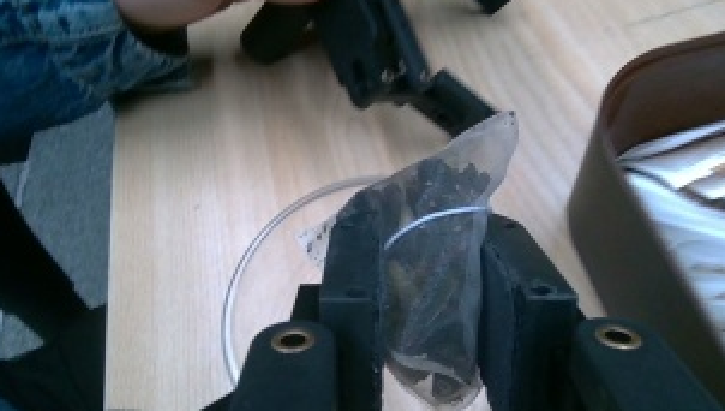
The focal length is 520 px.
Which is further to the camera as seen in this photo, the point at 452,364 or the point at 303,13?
the point at 303,13

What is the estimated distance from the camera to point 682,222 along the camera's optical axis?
159mm

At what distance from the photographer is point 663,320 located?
0.504 ft

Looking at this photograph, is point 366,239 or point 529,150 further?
point 529,150

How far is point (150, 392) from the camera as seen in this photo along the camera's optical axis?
8.33 inches

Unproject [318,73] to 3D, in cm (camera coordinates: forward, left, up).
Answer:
(29.7, 2.5, 7.4)

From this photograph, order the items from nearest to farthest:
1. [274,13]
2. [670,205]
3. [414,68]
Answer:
[670,205] < [414,68] < [274,13]

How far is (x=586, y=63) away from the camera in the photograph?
271mm

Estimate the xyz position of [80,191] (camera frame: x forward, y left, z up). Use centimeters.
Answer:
(116.5, 62.2, 3.1)

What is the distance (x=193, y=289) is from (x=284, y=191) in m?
0.062

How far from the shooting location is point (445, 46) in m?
0.293

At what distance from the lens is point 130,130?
295 mm

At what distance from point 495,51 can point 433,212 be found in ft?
0.715

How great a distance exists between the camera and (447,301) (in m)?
0.091

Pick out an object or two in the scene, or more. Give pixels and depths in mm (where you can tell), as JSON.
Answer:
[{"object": "tea bag", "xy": [435, 253], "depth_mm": 92}, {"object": "clear cup", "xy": [262, 277]}]

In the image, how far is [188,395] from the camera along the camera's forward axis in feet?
0.683

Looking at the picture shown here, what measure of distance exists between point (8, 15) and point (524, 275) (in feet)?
0.841

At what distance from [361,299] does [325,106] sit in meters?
0.218
